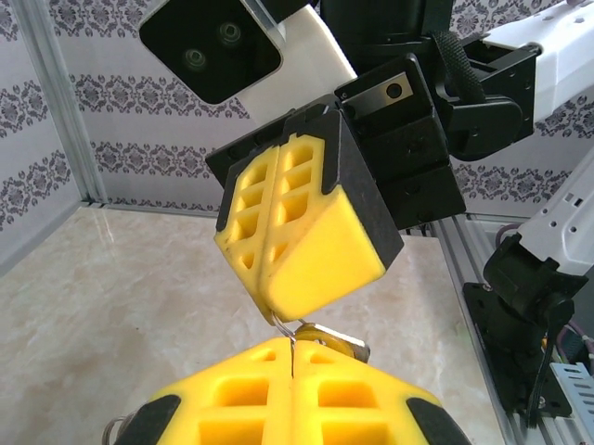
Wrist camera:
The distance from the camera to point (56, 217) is 723 millimetres.
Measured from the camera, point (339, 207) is 105 millimetres away.
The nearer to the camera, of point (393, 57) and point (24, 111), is point (393, 57).
